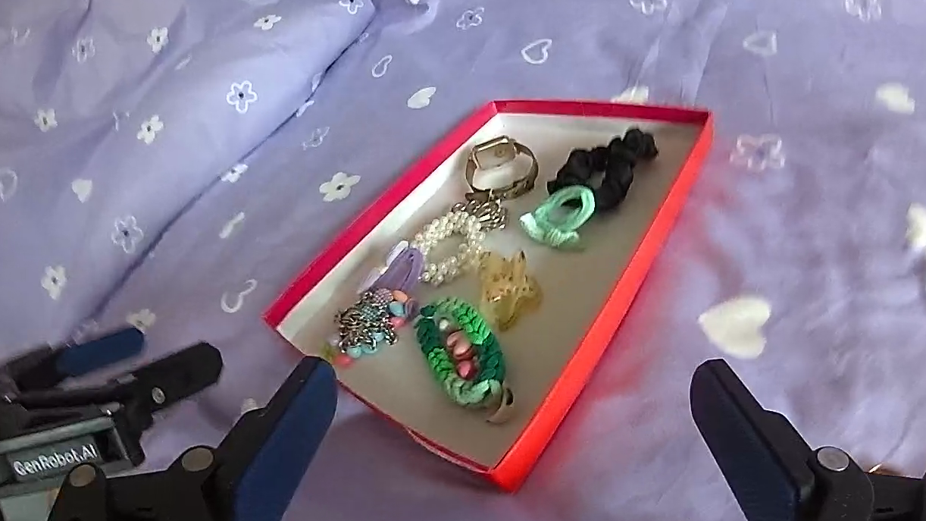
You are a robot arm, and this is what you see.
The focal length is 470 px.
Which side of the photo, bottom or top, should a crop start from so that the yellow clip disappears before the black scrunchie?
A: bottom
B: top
A: bottom
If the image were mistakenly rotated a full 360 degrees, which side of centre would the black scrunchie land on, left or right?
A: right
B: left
A: right
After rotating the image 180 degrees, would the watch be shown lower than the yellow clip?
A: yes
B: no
A: yes
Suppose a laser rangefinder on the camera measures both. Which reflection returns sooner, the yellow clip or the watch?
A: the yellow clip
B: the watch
A: the yellow clip
